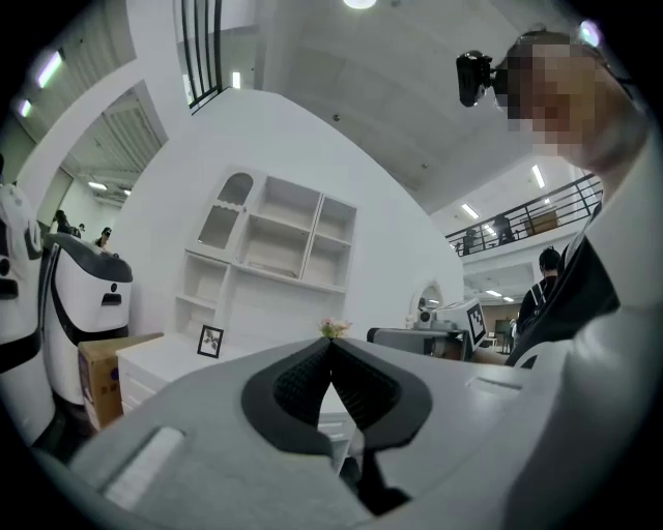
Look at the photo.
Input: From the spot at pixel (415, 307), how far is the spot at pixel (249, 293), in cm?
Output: 146.3 cm
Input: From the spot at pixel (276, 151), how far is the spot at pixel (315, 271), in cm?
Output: 123.8 cm
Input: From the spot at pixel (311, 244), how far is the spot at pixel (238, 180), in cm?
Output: 66.1 cm
